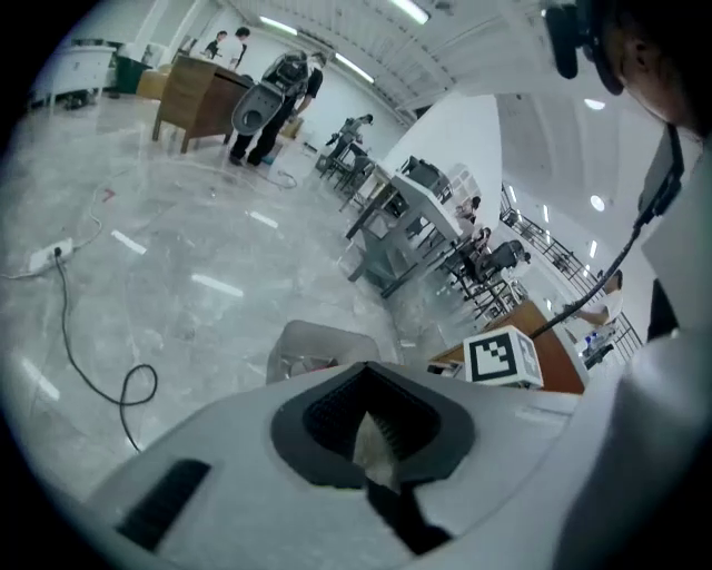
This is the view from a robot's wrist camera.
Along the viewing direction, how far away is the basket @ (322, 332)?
~22.0 in.
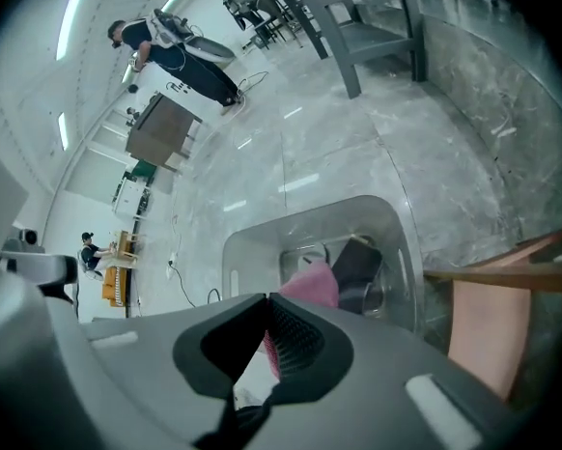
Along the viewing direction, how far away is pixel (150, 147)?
~46.0 in.
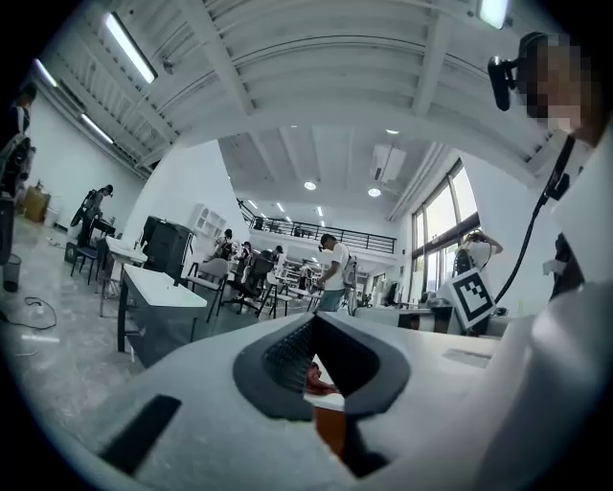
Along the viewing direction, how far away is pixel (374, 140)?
~156.2 in.
